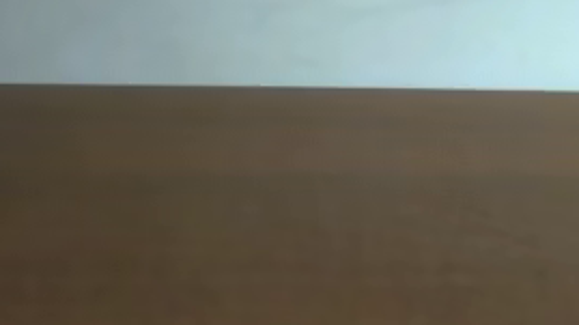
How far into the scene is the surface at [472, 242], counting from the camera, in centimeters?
About 42.1 cm

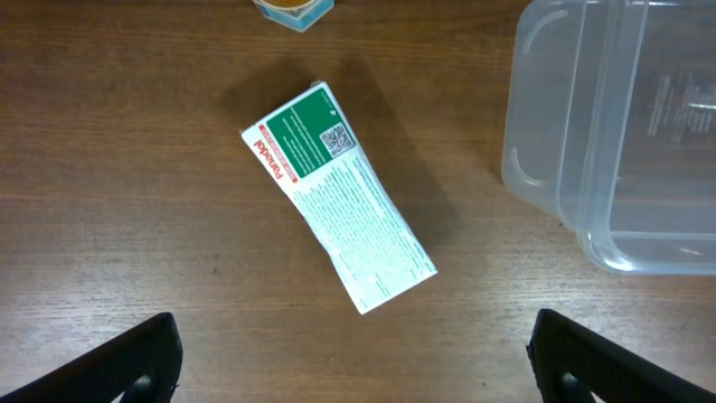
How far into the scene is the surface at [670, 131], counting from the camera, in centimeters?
About 22.5 cm

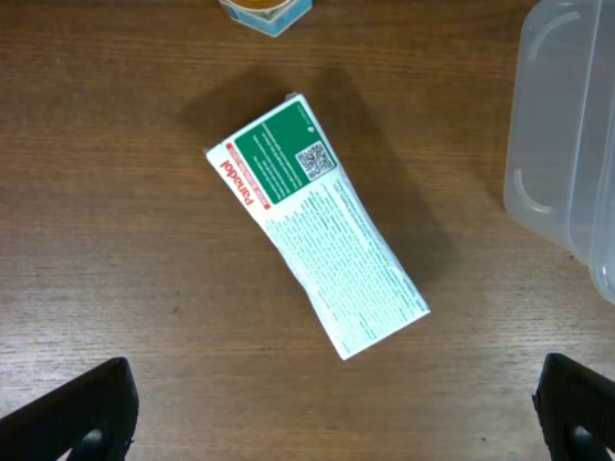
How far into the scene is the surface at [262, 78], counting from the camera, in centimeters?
About 20.8 cm

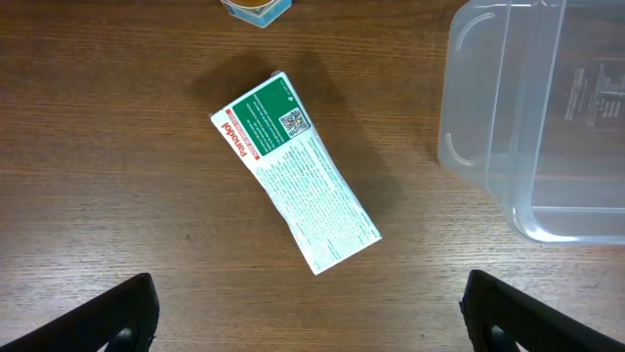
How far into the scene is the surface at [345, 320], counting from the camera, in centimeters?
About 25.1 cm

